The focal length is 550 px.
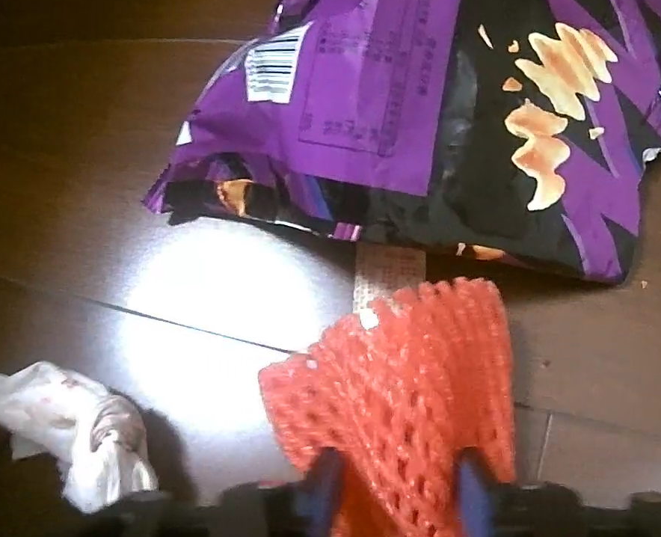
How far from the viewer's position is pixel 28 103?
0.28 m

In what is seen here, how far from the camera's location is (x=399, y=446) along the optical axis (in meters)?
0.12

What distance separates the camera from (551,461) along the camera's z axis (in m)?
0.17

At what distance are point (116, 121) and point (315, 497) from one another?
0.22 m

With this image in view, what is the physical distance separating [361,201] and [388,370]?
0.05 meters

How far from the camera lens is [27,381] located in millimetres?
194

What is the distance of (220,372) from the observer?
0.681 feet

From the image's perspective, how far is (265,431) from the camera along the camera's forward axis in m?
0.20

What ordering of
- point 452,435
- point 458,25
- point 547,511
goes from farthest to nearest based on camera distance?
1. point 458,25
2. point 452,435
3. point 547,511

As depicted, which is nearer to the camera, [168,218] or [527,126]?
[527,126]

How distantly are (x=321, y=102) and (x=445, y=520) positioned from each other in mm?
115

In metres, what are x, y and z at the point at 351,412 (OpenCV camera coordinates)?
(0.005, 0.035, 0.132)

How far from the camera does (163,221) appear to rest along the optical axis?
0.763ft

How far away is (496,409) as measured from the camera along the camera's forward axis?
14.3 centimetres

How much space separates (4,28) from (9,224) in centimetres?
16.5

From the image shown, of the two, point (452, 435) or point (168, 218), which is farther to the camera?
point (168, 218)

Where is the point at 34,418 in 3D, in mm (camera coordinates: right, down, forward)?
(-117, 54, 189)

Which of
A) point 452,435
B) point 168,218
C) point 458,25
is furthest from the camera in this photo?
point 168,218

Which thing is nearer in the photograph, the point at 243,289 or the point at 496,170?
the point at 496,170

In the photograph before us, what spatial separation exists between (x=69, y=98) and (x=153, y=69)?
0.172ft

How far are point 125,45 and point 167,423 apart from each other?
20.1 centimetres

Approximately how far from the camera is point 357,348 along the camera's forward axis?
0.14 m

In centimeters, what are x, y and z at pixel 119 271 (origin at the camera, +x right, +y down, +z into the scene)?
(-9.2, 0.0, 23.0)
